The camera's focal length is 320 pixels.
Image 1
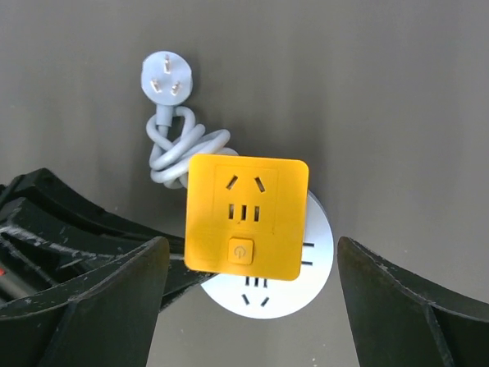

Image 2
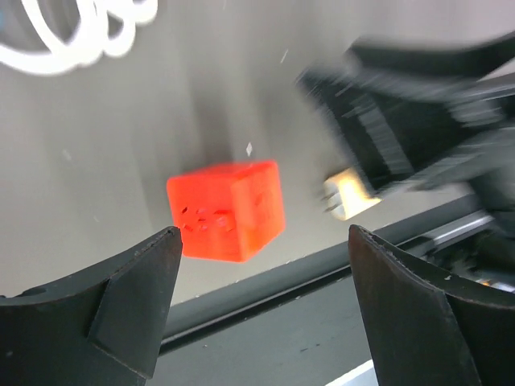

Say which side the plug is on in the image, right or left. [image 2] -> Right.
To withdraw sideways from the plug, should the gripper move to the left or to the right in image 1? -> Right.
